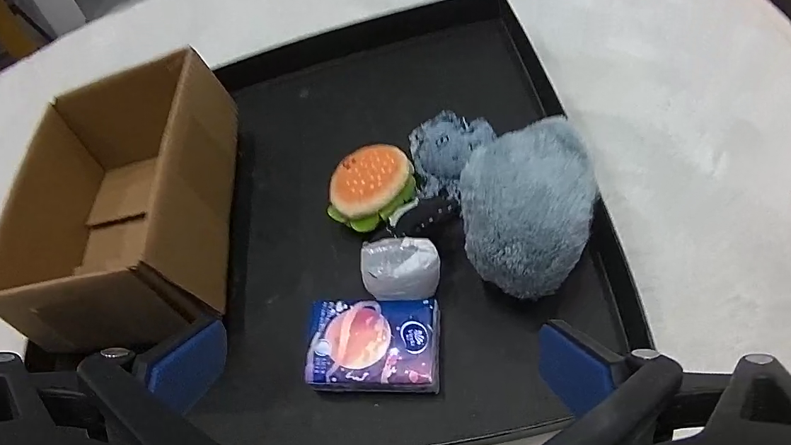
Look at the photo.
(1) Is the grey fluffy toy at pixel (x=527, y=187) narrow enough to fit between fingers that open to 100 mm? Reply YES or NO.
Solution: YES
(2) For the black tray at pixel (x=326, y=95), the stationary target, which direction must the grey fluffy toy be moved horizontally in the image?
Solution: left
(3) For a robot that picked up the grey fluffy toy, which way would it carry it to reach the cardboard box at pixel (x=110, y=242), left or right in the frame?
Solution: left
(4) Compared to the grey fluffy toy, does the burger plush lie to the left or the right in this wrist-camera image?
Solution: left
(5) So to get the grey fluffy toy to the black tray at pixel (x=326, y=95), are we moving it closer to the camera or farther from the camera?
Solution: farther
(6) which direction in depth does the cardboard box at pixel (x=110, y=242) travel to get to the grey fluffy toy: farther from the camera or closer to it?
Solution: closer
